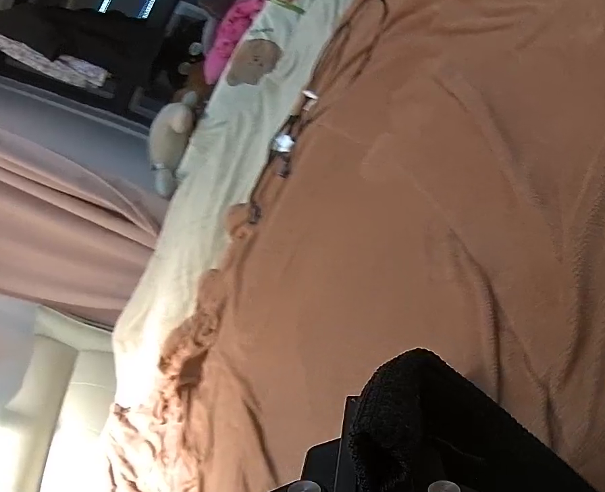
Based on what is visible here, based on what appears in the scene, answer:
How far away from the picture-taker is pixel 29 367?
148.4 cm

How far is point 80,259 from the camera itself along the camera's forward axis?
5.214 feet

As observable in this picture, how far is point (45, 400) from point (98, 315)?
1.510 feet

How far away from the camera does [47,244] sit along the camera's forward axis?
5.002 feet

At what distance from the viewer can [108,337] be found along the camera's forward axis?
1.75 m

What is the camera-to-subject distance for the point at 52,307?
1.73 metres

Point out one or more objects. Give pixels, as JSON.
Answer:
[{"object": "thin cable", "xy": [356, 30]}]

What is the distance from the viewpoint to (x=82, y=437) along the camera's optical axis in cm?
131.6

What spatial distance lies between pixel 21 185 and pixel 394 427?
1719mm

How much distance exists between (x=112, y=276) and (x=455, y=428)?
5.787 ft

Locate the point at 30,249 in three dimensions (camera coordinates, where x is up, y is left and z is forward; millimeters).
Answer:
(27, 1155, 1525)

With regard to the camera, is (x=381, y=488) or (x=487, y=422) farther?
(x=487, y=422)

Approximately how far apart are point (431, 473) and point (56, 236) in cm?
175.9

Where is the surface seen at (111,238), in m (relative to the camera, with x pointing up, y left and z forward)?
(0.048, 0.747, 1.540)

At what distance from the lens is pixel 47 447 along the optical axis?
1.24m

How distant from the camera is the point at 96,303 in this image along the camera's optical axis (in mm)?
1696
